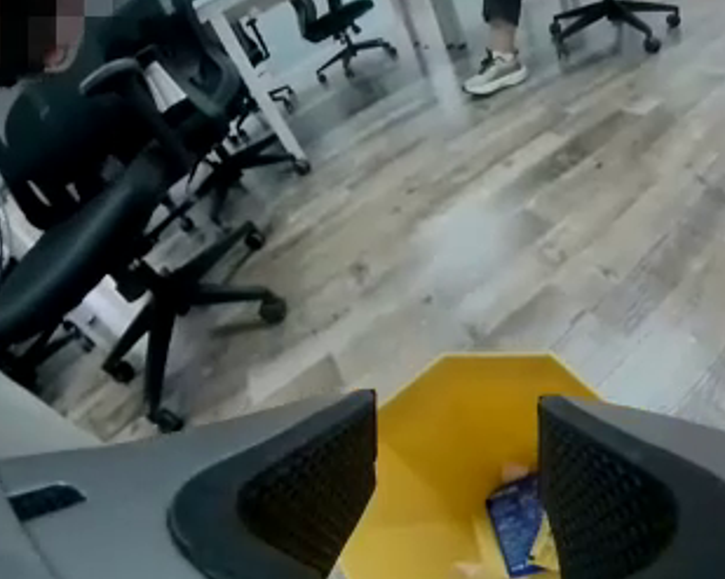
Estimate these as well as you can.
- I need the actual distance from point (477, 78) to point (280, 99), not the on-screen one. Answer in meters. Round it. Tell me briefly.
- 1.71 meters or so.
- What is the distance between the yellow trash can at (418, 519) and point (559, 244), measured point to point? Answer in meters. Round it. Tell me briefly.
- Just about 0.55 meters.
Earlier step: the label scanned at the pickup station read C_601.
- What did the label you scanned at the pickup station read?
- C_601
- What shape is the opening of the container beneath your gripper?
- Angular, with several straight sides
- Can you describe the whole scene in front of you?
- Your gripper's two dark, textured fingers are open above a yellow container with a blue item and other small things inside. Around it is a room with a wood-look floor, black wheeled office chairs and white table legs. A person's leg and sneaker are visible in the background, and part of another person is at the upper left.
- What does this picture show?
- It shows a gripper held over a yellow container with a few items in it, in an office-like room with black rolling chairs.
